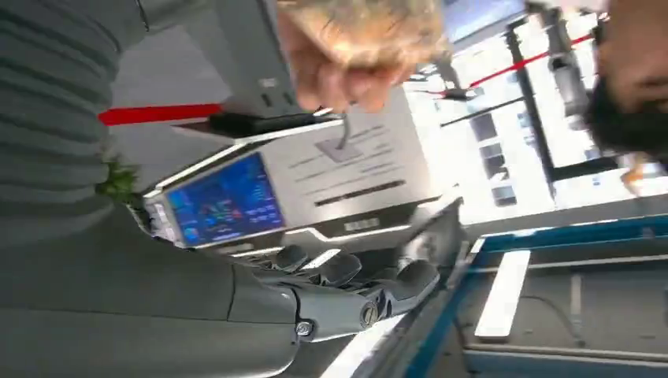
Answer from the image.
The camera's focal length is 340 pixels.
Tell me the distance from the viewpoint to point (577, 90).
Its depth is about 148.8 cm.
